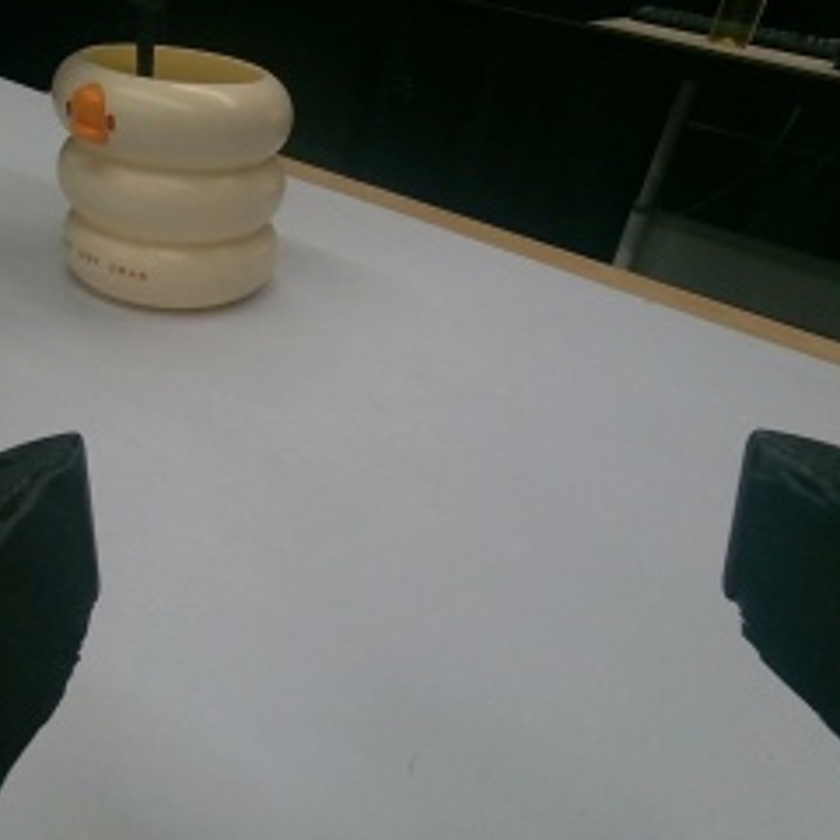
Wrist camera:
Side to side, the width of the cup at (169,166) is about 95 mm.
The depth of the cup at (169,166) is 310 mm.
